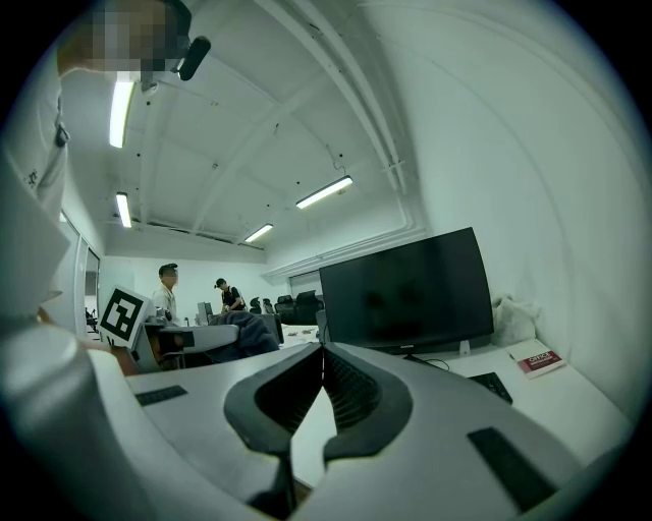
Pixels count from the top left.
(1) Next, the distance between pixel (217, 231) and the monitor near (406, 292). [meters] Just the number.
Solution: 5.26
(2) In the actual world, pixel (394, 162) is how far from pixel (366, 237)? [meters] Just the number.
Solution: 1.62
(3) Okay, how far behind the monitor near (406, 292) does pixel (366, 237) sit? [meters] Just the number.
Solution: 2.79
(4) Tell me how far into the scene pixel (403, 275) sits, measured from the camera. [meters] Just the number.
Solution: 0.50
